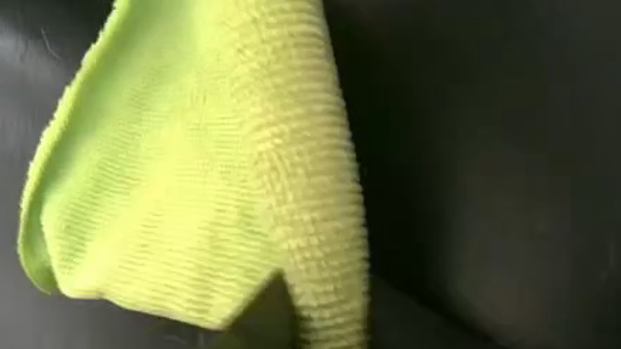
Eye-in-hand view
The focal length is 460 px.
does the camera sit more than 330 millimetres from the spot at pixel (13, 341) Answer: no
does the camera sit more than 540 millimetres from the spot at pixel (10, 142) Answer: no
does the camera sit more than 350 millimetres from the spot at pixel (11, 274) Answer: no
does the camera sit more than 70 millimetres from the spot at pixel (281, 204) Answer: yes
